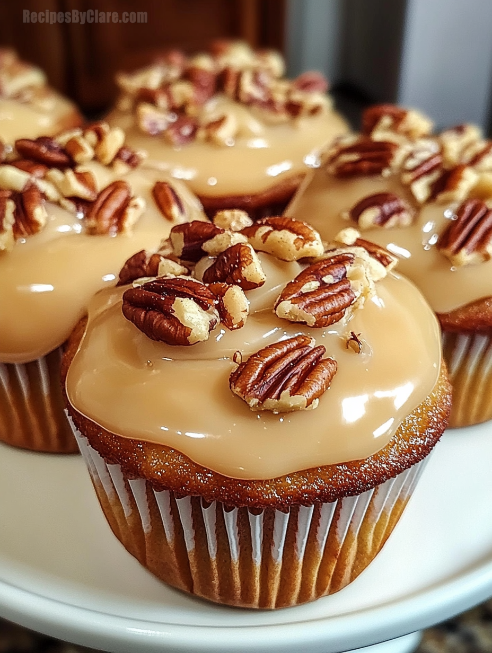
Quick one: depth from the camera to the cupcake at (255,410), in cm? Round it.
around 19 cm
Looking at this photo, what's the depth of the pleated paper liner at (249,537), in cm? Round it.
around 20 cm
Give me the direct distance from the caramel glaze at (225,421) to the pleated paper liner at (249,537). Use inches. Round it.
around 1 in
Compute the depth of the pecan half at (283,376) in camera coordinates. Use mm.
around 189 mm
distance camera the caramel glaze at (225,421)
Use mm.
around 189 mm
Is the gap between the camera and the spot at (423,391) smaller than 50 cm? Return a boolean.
true
